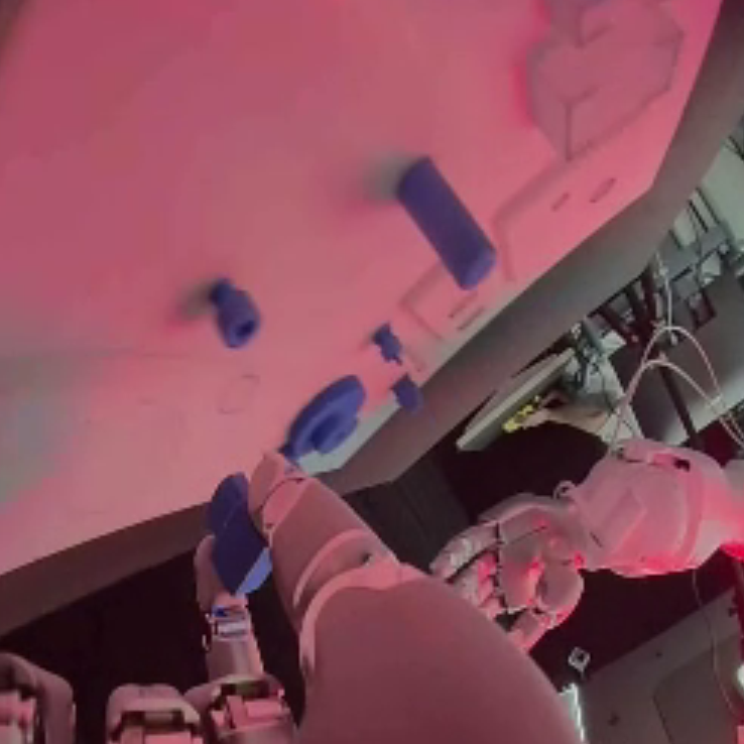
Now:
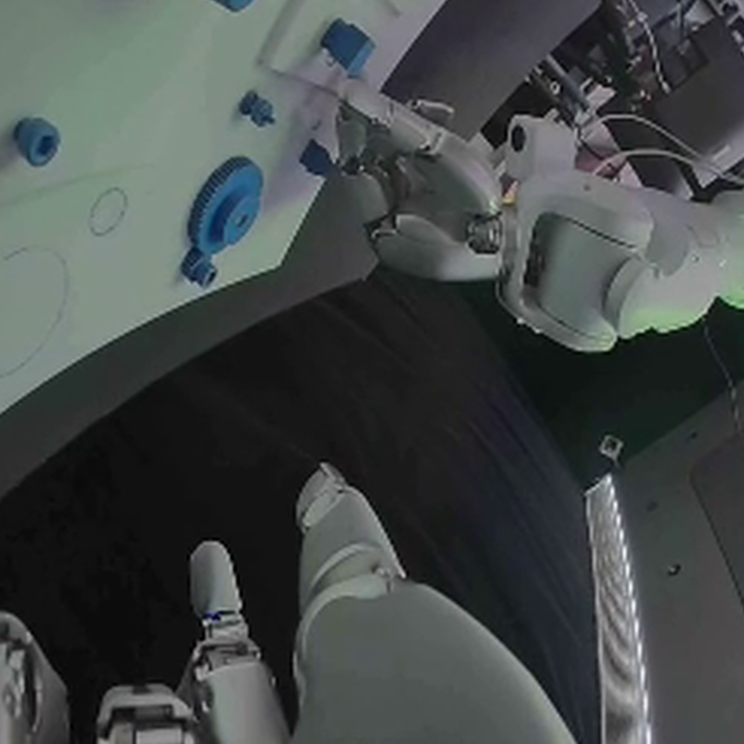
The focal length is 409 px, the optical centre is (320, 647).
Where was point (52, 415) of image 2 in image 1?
[109, 557]
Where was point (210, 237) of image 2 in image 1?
[307, 442]
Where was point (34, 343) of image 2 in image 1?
[127, 493]
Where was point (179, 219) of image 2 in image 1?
[288, 417]
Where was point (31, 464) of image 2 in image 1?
[74, 596]
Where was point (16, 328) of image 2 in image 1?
[118, 474]
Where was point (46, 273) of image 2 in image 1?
[166, 432]
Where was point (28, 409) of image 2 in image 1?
[91, 546]
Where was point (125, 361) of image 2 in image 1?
[187, 523]
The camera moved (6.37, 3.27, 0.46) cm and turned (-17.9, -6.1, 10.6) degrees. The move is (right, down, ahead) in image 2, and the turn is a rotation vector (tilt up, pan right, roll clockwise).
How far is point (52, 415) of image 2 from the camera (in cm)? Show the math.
Same point in image 1: (109, 557)
Lens distortion: too large to triangulate
Estimated depth ≈ 24.3 cm
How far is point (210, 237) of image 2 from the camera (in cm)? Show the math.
Same point in image 1: (307, 442)
Lens distortion: too large to triangulate
Estimated depth ≈ 21.7 cm
